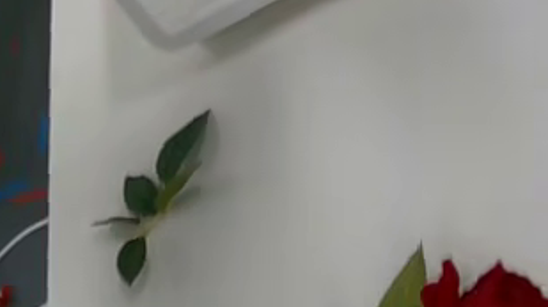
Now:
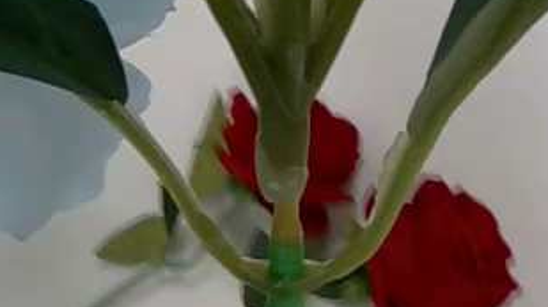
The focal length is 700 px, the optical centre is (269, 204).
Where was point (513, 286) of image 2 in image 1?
out of view
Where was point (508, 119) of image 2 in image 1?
out of view
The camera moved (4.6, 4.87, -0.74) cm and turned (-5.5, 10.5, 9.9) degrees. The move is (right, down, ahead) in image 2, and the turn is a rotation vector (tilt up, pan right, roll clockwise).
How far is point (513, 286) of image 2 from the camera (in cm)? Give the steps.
In image 1: out of view, so can't triangulate
Depth ≈ 33.1 cm
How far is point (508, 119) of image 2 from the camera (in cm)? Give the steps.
In image 1: out of view, so can't triangulate
Depth ≈ 40.4 cm
